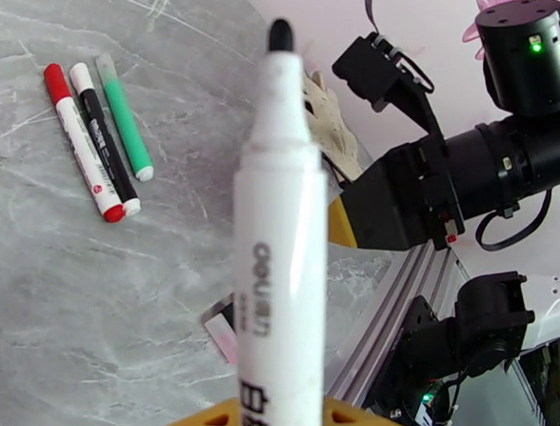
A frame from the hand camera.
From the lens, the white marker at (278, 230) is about 5.4 centimeters away.
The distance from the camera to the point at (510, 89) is 19.9 centimeters.
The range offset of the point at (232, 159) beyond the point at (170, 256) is 10.1 centimeters.
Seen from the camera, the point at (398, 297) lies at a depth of 47.1 centimeters.
